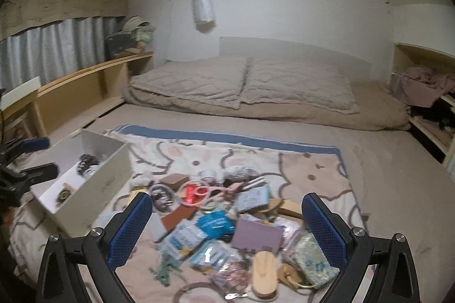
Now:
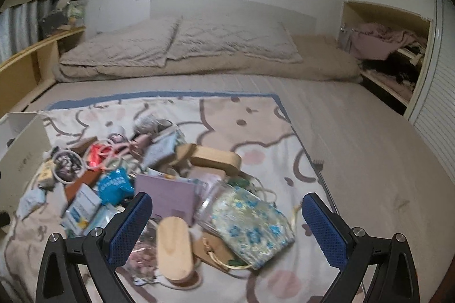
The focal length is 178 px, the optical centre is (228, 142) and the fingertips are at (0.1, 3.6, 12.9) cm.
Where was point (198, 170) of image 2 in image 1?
[282, 217]
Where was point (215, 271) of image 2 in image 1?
[288, 289]
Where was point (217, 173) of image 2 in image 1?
[296, 221]
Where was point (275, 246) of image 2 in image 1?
[330, 274]
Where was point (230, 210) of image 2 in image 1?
[307, 249]
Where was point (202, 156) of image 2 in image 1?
[287, 208]
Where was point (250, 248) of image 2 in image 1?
[316, 274]
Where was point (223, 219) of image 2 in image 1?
[302, 254]
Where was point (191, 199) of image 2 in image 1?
[279, 240]
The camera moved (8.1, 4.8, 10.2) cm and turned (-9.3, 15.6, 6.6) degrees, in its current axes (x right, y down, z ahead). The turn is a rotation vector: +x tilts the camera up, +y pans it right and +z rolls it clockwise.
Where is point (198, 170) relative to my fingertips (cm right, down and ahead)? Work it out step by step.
In image 1: (282, 217)
Lens distortion: too large to triangulate
Estimated depth ~ 28.1 cm
Right of the camera = (x - centre x) * depth / focal length = (198 - 228) * 28.1 / 178 = -4.7 cm
Down from the camera = (y - centre y) * depth / focal length = (170 - 142) * 28.1 / 178 = 4.4 cm
From the fingertips = (right, down, depth) - fingertips = (-4.7, 4.4, 28.1) - (0.1, 3.6, 12.9) = (-4.8, 0.8, 15.2) cm
Is that point where the fingertips would close? no
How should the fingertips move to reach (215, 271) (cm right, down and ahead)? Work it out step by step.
In image 1: (288, 289)
Lens distortion: too large to triangulate
Estimated depth ~ 17.8 cm
Right of the camera ~ -1.5 cm
Down from the camera ~ 16.1 cm
From the fingertips = (right, down, depth) - fingertips = (-1.5, 16.1, 17.8) - (0.1, 3.6, 12.9) = (-1.6, 12.5, 4.9) cm
Is that point where the fingertips would close? no
